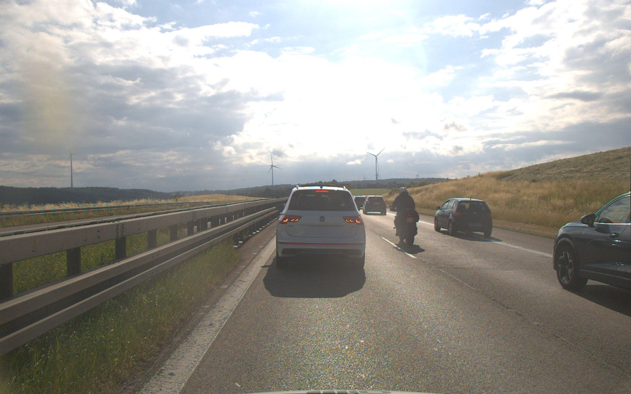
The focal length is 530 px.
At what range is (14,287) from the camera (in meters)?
5.21

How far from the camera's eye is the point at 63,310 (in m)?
4.36

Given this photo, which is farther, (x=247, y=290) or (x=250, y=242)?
(x=250, y=242)

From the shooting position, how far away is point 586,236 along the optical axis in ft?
27.5

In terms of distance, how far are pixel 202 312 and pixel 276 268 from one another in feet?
13.4

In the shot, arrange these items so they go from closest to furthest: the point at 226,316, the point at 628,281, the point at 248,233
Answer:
the point at 226,316 → the point at 628,281 → the point at 248,233

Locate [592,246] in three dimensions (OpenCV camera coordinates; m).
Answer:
(4.16, 0.77, 8.13)

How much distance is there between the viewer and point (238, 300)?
765 centimetres

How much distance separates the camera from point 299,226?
33.1ft

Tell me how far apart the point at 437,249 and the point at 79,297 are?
11.5 meters

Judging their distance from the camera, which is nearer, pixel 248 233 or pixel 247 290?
pixel 247 290

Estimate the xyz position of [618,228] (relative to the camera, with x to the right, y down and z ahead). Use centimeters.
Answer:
(433, 48, 772)

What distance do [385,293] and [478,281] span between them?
215 centimetres

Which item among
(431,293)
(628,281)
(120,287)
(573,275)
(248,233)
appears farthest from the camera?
(248,233)

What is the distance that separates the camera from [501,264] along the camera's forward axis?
476 inches

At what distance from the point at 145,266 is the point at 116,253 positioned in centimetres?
177

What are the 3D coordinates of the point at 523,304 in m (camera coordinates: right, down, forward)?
(2.84, 1.49, 7.45)

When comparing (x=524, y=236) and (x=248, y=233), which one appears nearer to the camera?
(x=248, y=233)

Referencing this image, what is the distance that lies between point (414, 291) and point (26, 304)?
18.8ft

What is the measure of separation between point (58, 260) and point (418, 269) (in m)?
7.30

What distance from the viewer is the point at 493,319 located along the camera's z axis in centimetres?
650

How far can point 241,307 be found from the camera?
713 cm

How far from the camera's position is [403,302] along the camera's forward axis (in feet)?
24.7
